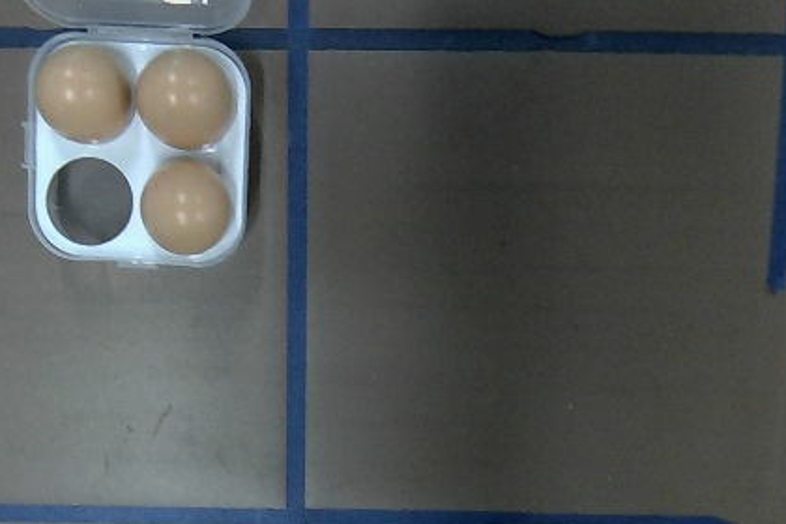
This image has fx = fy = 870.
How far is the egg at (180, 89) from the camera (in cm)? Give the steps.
Physical size ≈ 4.4 cm
Edges: (163, 53), (208, 144)
Apparent size = sqrt((208 - 163)^2 + (144 - 53)^2) = 102 px
Depth = focal length * physical size / apparent size = 870 * 4.4 / 102 = 37.5 cm
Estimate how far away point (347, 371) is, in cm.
43.3
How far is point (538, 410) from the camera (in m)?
0.433
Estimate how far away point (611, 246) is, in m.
0.421
